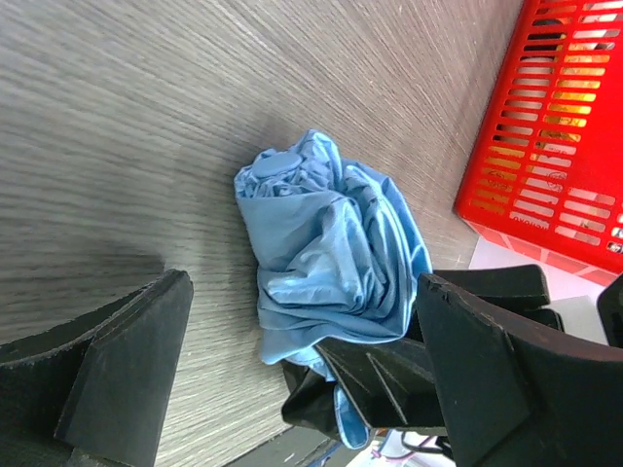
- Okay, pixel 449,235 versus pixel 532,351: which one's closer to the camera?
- pixel 532,351
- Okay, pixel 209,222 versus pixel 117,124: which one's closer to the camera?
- pixel 117,124
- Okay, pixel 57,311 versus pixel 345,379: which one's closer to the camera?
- pixel 57,311
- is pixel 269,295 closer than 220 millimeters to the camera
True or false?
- true
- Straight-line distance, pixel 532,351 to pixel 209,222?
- 124 millimeters
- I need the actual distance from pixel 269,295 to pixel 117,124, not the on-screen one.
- 90 millimeters
